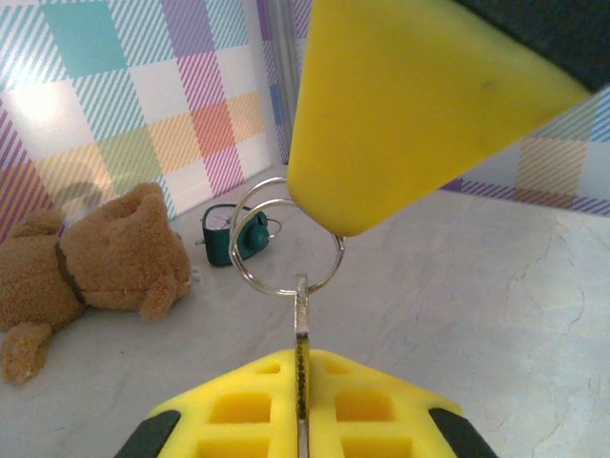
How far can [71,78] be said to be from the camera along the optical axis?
1.670 feet

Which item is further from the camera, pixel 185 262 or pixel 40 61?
pixel 40 61

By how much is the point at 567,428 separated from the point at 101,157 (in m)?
0.626

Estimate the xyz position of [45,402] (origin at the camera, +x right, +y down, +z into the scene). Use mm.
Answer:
(-240, 162, 350)

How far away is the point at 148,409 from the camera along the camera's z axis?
1.081 feet

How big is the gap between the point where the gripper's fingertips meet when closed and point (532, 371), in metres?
0.309

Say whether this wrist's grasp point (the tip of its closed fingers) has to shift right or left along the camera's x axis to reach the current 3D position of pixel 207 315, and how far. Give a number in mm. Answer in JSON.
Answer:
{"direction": "left", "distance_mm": 107}

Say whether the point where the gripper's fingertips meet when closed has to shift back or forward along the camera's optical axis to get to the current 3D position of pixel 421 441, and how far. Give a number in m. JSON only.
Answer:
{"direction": "back", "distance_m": 0.037}

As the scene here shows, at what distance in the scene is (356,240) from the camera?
1.744 feet

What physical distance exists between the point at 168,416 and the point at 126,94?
0.615 m

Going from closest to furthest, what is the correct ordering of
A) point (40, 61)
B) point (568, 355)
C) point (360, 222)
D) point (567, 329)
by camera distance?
point (360, 222) < point (568, 355) < point (567, 329) < point (40, 61)

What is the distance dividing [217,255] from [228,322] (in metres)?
0.114

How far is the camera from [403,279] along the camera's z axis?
44.5 centimetres

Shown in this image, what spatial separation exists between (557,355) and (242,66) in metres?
0.689

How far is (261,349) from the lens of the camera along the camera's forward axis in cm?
37.6

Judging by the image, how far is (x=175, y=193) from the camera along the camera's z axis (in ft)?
2.209

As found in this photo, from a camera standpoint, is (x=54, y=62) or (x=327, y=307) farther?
(x=54, y=62)

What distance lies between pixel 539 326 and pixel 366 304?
168 millimetres

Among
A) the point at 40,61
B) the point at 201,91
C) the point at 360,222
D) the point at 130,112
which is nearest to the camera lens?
the point at 360,222

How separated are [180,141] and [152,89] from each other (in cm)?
9.6

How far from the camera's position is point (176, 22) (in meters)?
0.614

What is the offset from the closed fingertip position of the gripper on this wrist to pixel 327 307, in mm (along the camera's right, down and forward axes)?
(30, 51, 326)

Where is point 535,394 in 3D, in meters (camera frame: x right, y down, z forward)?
(0.189, 0.131, 0.296)

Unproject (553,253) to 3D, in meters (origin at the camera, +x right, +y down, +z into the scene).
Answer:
(0.309, 0.028, 0.451)

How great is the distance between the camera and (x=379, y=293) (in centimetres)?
42.7

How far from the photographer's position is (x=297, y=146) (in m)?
0.062

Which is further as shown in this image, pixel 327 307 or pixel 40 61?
pixel 40 61
